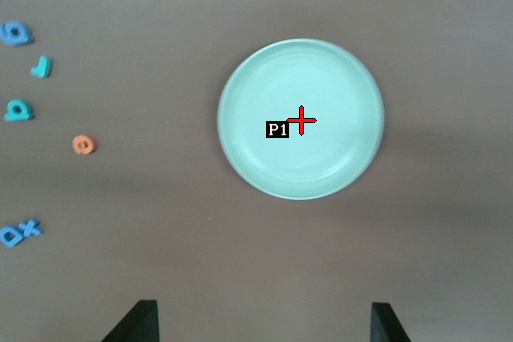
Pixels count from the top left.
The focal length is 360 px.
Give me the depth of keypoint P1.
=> 46.1 cm, roughly.
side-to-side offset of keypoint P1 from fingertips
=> Just about 2.6 cm right.
